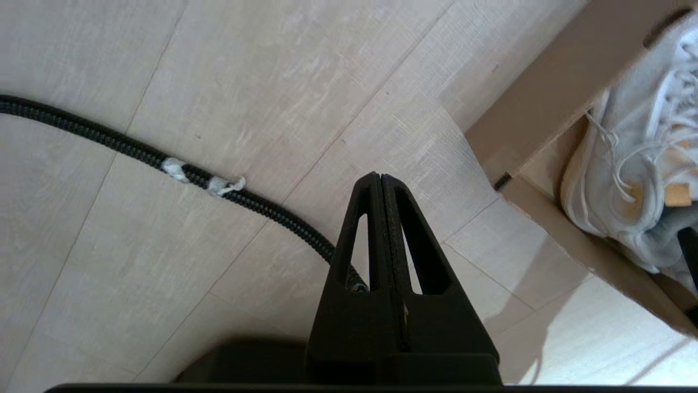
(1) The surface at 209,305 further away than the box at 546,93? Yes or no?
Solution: Yes
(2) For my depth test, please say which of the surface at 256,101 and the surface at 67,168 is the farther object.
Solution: The surface at 67,168
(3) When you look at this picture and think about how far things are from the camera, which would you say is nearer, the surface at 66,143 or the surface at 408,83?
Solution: The surface at 408,83
